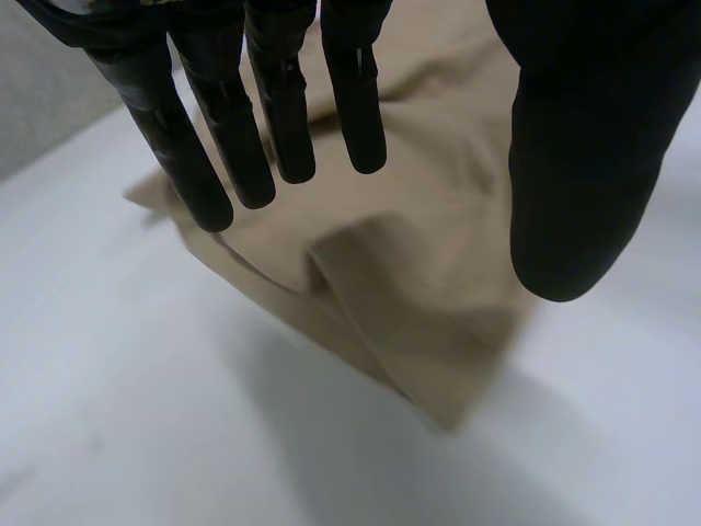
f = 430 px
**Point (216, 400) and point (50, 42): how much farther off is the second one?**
Around 38.4 centimetres deeper.

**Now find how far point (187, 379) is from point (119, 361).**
My estimate is 5.5 centimetres.

